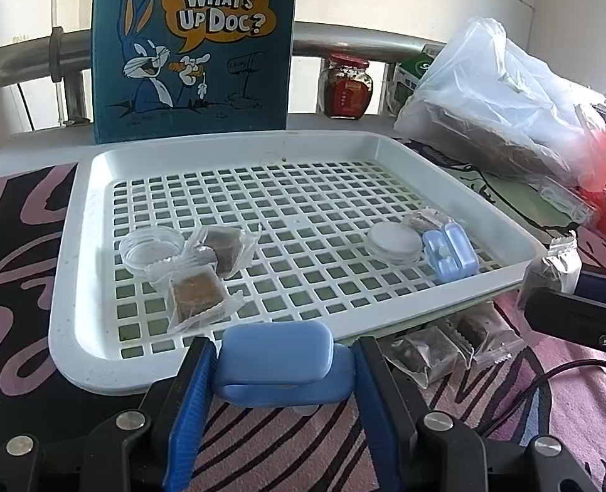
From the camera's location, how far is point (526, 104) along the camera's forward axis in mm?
435

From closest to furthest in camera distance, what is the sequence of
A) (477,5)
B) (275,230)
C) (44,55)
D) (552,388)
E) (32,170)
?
(552,388) < (275,230) < (32,170) < (44,55) < (477,5)

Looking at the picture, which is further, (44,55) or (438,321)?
(44,55)

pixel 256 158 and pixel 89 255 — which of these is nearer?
pixel 89 255

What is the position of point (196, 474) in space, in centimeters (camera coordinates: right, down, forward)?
(-4.2, 9.4, 13.4)

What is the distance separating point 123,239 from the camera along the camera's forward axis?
23.6 cm

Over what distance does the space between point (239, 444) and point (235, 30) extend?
45.6cm

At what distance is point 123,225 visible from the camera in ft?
0.831

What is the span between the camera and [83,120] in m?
0.471

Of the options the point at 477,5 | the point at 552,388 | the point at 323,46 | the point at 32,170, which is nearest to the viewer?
the point at 552,388

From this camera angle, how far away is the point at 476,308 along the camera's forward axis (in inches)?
8.36

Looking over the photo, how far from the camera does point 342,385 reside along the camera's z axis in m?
0.108

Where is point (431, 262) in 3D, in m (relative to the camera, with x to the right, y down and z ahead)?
(0.086, 0.011, 0.247)

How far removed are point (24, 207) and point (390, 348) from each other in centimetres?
31.4

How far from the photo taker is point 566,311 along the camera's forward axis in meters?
0.128

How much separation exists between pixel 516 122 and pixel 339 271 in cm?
39.8

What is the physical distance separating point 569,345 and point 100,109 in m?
0.526

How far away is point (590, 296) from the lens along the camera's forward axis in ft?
0.475

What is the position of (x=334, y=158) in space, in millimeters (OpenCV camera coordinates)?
(34, -92, 396)

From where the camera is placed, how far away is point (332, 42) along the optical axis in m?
0.568

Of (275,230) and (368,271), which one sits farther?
(275,230)

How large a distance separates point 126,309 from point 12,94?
0.564 m

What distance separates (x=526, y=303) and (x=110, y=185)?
31.3 cm
